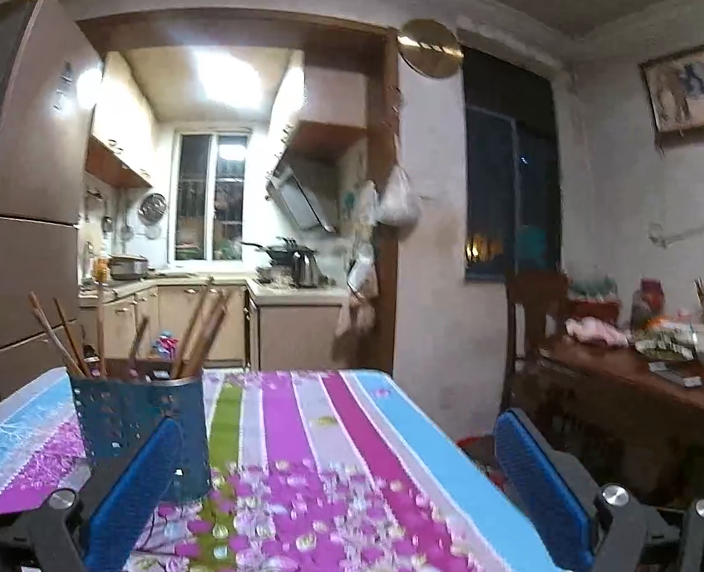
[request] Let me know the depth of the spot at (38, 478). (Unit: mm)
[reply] 288mm.
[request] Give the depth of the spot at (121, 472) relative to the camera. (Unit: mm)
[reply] 73mm.
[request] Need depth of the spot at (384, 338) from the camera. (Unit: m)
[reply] 1.693m.
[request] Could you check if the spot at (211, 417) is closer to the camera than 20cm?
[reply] No.
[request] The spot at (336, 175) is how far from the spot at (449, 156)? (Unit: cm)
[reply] 96.8cm.
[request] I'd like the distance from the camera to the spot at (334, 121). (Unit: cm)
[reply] 179.9cm.
